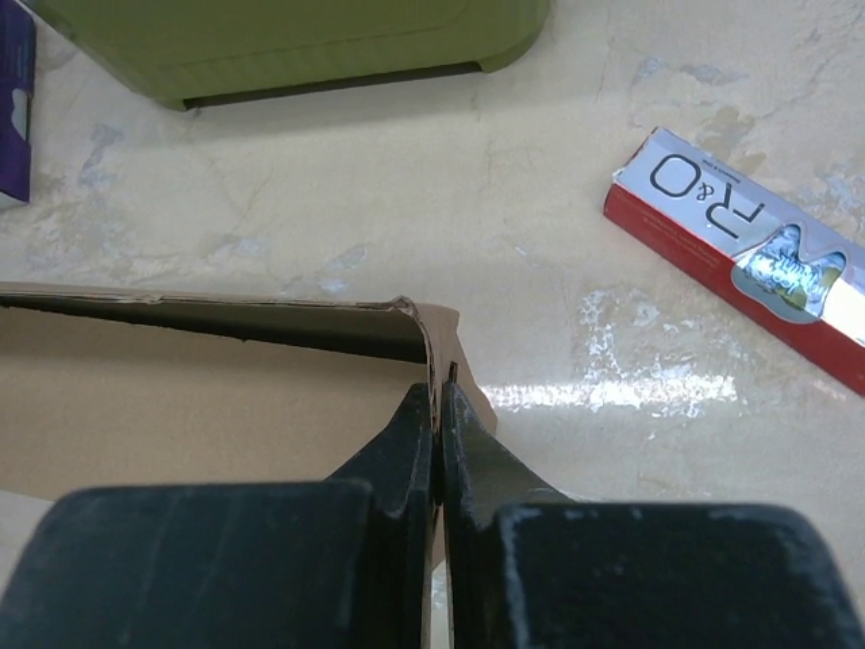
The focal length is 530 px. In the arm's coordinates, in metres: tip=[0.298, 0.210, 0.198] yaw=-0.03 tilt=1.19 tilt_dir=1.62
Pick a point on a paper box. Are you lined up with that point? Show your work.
Paper box: at (781, 267)
Spot straight below the gripper: (497, 451)
Error right in the image ≈ 0.157 m
Error up in the image ≈ 0.091 m
Image right, in the arm's axes = (cos(yaw), sin(yaw)) = (cos(-0.03), sin(-0.03)) = (1.000, -0.030)
Image up, in the arm's axes = (-sin(yaw), cos(yaw)) = (0.030, 1.000)
Move = error right × image right + error up × image up = 0.157 × (1.000, -0.030) + 0.091 × (0.030, 1.000) = (0.160, 0.086) m
Target = tip + move = (0.298, 0.210) + (0.160, 0.086) = (0.458, 0.296) m
Distance to move = √(0.160² + 0.086²) = 0.182 m
Lined up (within 0.02 m)? 0.182 ≥ 0.02, so no
